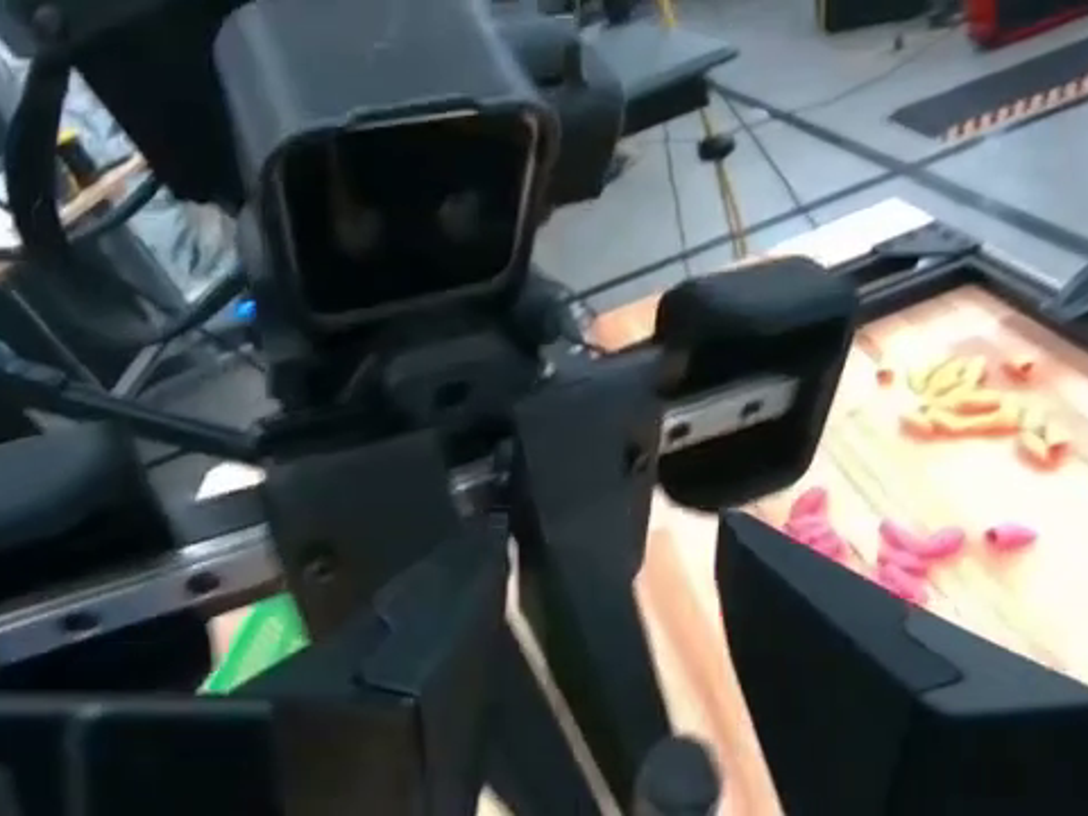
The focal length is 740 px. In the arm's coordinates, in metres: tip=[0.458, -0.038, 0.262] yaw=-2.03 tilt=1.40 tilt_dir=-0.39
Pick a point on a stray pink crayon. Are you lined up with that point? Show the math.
Stray pink crayon: pixel (1012, 536)
Spot straight below the gripper: (652, 617)
Offset right in the image ≈ 0.157 m
Offset up in the image ≈ 0.212 m
Image right, in the arm's axes = (cos(yaw), sin(yaw)) = (cos(-2.03), sin(-2.03)) = (-0.443, -0.896)
Image up, in the arm's axes = (-sin(yaw), cos(yaw)) = (0.896, -0.443)
Move = offset right · image right + offset up · image up = 0.157 · (-0.443, -0.896) + 0.212 · (0.896, -0.443) = (0.120, -0.235) m
Target = tip + move = (0.458, -0.038) + (0.120, -0.235) = (0.578, -0.273) m
Length of the move = √(0.120² + (-0.235)²) = 0.264 m
Lined up (within 0.02 m)? 0.264 ≥ 0.02, so no
